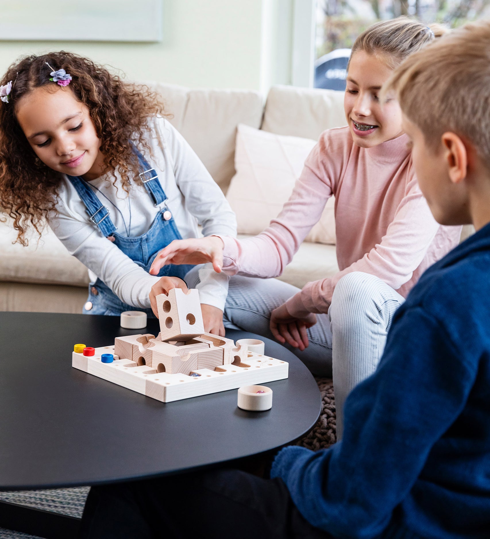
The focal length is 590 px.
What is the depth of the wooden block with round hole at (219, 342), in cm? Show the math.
Edge pixels: (195, 337), (244, 360)
Actual size ≈ 8.5 cm
Size in pixels = √((244 - 195)² + (360 - 337)²) = 54 px
Distance = focal length · actual size / size in pixels = 590 · 8.5 / 54 = 92.9 cm
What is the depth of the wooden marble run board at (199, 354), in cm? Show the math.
Edge pixels: (72, 363), (287, 377)
Actual size ≈ 32.3 cm
Size in pixels = √((287 - 72)² + (377 - 363)²) = 215 px
Distance = focal length · actual size / size in pixels = 590 · 32.3 / 215 = 88.6 cm
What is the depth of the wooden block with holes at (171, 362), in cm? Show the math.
Edge pixels: (151, 362), (197, 363)
Actual size ≈ 6.6 cm
Size in pixels = √((197 - 151)² + (363 - 362)²) = 46 px
Distance = focal length · actual size / size in pixels = 590 · 6.6 / 46 = 84.7 cm
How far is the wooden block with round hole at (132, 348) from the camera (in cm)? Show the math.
Edge pixels: (114, 344), (154, 344)
Actual size ≈ 6.2 cm
Size in pixels = 154 - 114 = 40 px
Distance = focal length · actual size / size in pixels = 590 · 6.2 / 40 = 91.5 cm
